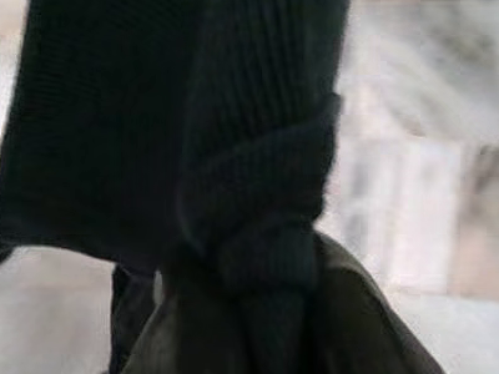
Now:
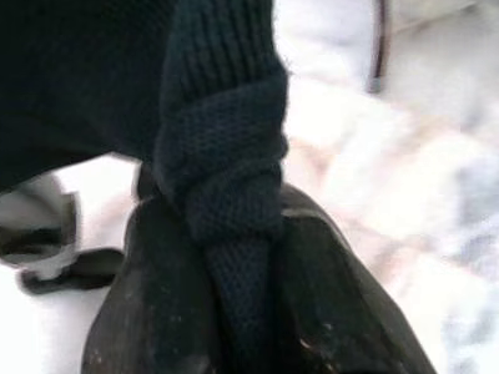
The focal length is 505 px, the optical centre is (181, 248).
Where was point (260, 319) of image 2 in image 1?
on the gripper
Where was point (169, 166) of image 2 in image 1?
on the gripper
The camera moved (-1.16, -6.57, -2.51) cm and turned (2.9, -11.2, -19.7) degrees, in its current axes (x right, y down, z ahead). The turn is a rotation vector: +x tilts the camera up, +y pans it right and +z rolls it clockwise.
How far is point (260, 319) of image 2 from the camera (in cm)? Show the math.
In image 1: it moves with the camera, so can't triangulate
Estimated depth ~ 6.2 cm
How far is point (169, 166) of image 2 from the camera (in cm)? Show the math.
In image 1: it moves with the camera, so can't triangulate
Estimated depth ~ 6.8 cm
